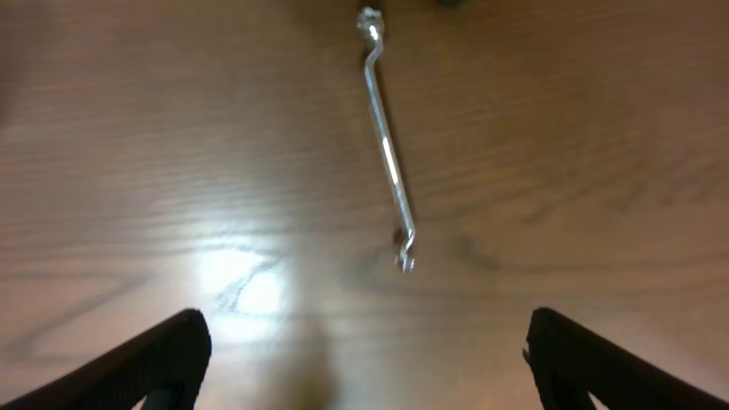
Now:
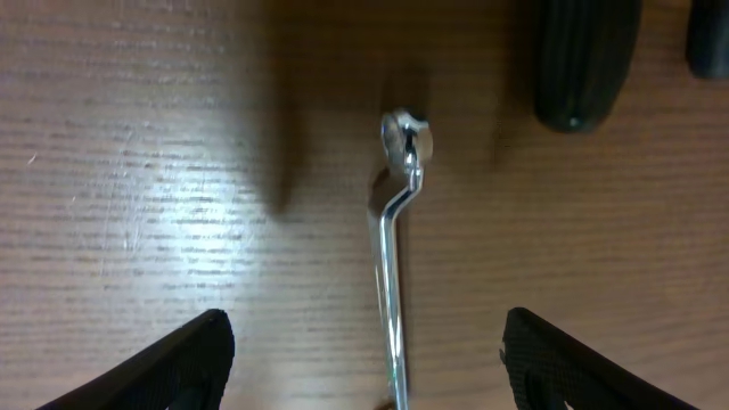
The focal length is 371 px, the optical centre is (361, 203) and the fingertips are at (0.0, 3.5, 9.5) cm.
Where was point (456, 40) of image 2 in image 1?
out of view
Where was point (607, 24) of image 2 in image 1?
out of view
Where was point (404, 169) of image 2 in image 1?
[371, 38]
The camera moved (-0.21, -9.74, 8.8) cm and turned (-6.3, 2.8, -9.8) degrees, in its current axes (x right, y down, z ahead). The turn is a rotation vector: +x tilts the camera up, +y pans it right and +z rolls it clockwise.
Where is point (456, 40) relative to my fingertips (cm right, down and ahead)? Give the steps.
In image 1: out of view, so can't triangulate
Depth by eye ≈ 10.3 cm
Right of the camera = (x − centre x) × depth / focal length = (456 − 361) × 10.3 / 371 = 2.6 cm
Down from the camera = (y − centre y) × depth / focal length = (40 − 203) × 10.3 / 371 = -4.5 cm
From the fingertips = (right, down, depth) − fingertips = (2.6, -4.5, 10.3) − (0.0, 3.5, 9.5) = (2.6, -8.0, 0.8) cm
If I closed now, would that point be between the fingertips? no
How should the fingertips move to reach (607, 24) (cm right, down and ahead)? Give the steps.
In image 1: out of view, so can't triangulate
Depth by eye ≈ 8.8 cm
Right of the camera = (x − centre x) × depth / focal length = (607 − 361) × 8.8 / 371 = 5.8 cm
Down from the camera = (y − centre y) × depth / focal length = (24 − 203) × 8.8 / 371 = -4.2 cm
From the fingertips = (right, down, depth) − fingertips = (5.8, -4.2, 8.8) − (0.0, 3.5, 9.5) = (5.8, -7.7, -0.7) cm
If I closed now, would that point be between the fingertips? no
